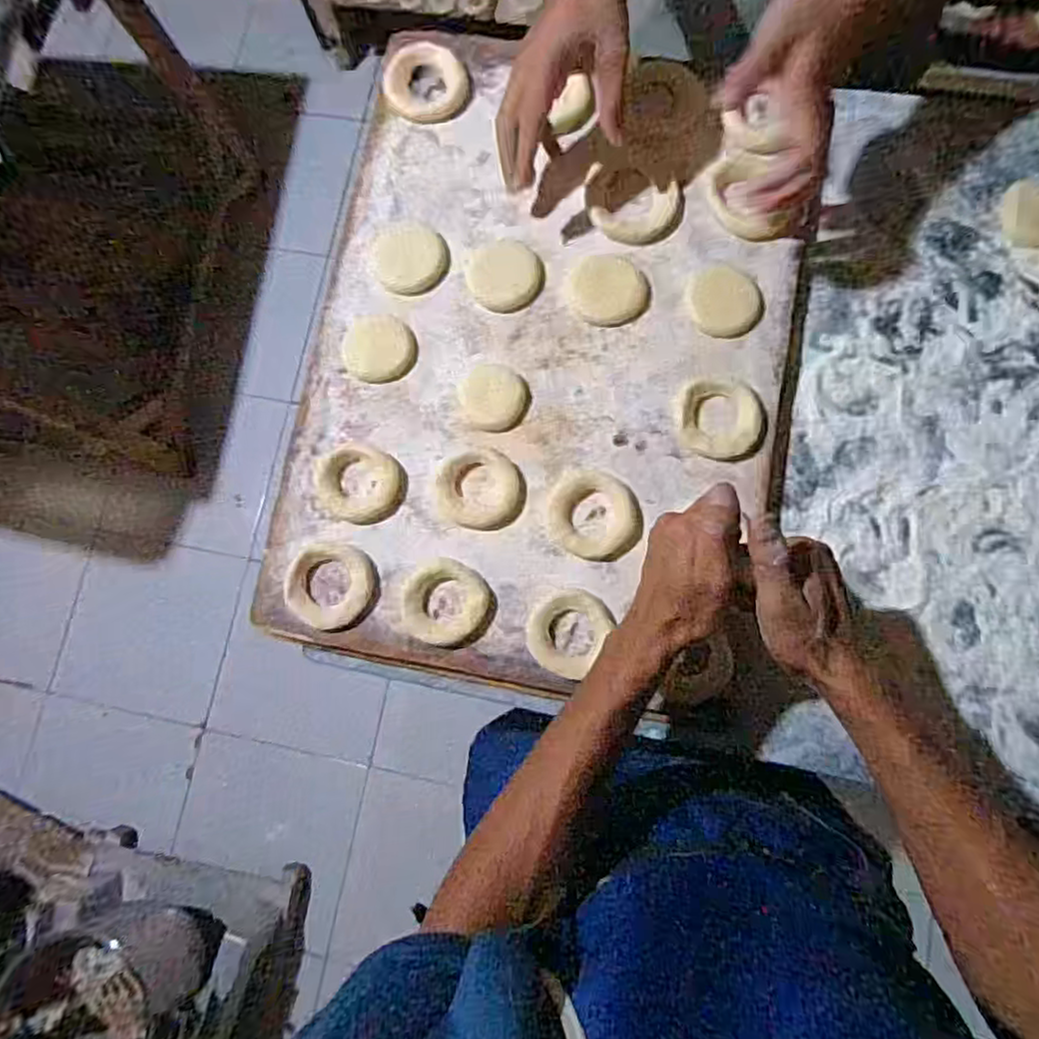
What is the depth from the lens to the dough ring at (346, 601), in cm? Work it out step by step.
Edge pixels: (283, 587), (378, 587)
Actual span parallel to the image plane ≈ 8.2 cm
Apparent span = 378 - 283 = 95 px
Focal length ≈ 640 px
Distance = focal length × actual span / apparent span = 640 × 8.2 / 95 = 55.2 cm
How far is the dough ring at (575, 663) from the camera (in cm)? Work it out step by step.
Edge pixels: (589, 593), (544, 669)
Actual span parallel to the image plane ≈ 7.1 cm
Apparent span = √((589 - 544)² + (669 - 593)²) = 88 px
Distance = focal length × actual span / apparent span = 640 × 7.1 / 88 = 51.6 cm
